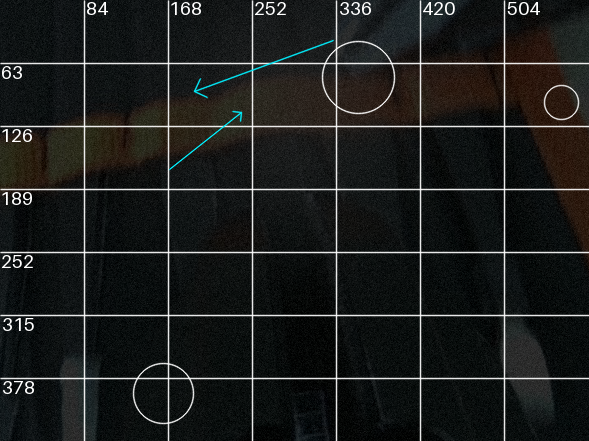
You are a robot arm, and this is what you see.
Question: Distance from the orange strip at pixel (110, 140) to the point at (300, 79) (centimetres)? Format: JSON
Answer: {"value_cm": 3.4}

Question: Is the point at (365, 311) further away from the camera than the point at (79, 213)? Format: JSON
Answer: {"value": false}

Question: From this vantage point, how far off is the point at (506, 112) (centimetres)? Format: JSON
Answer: {"value_cm": 11.2}

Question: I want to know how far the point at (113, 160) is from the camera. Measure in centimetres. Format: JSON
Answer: {"value_cm": 10.9}

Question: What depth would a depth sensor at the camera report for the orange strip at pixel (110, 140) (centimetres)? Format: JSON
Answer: {"value_cm": 11.1}

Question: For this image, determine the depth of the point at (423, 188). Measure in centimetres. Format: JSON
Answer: {"value_cm": 11.0}

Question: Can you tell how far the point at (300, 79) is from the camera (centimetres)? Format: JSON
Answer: {"value_cm": 10.8}

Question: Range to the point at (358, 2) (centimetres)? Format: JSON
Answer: {"value_cm": 10.6}

